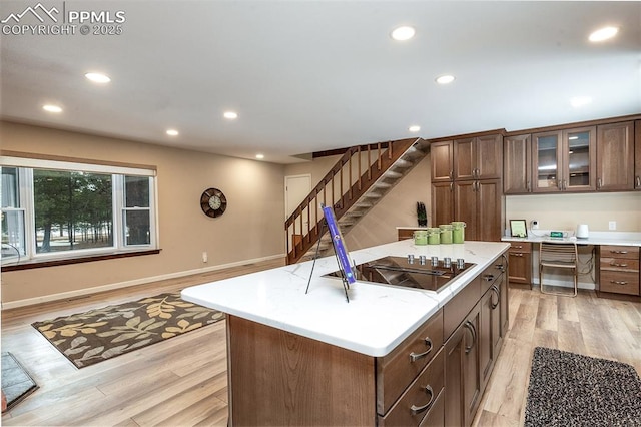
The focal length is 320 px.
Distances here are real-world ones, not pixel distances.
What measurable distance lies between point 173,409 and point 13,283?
11.8 feet

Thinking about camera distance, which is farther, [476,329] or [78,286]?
[78,286]

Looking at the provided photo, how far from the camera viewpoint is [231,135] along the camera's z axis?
4.93 m

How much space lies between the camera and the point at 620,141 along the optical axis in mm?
4156

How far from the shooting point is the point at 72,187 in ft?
15.0

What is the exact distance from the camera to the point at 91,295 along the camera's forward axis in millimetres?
4617

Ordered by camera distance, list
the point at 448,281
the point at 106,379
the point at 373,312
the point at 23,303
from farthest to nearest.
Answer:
the point at 23,303
the point at 106,379
the point at 448,281
the point at 373,312

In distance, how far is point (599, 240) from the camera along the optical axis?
4328 millimetres

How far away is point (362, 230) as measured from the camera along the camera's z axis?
689 cm

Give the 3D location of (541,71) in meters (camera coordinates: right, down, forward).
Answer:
(1.88, -1.21, 2.72)

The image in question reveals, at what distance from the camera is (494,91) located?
125 inches

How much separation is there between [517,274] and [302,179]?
482cm

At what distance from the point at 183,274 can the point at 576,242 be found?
6101mm

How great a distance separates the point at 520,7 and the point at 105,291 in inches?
228

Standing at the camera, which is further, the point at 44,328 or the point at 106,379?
the point at 44,328

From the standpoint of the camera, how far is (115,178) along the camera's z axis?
5047 mm

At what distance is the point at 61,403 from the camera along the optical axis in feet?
6.81

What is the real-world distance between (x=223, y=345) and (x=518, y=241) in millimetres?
4160

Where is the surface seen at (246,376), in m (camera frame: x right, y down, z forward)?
(-0.30, 0.66, 1.29)

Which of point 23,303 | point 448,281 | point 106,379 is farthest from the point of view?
point 23,303

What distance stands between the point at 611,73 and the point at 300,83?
272 cm

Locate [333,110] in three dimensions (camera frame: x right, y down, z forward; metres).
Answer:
(0.15, -1.21, 3.77)
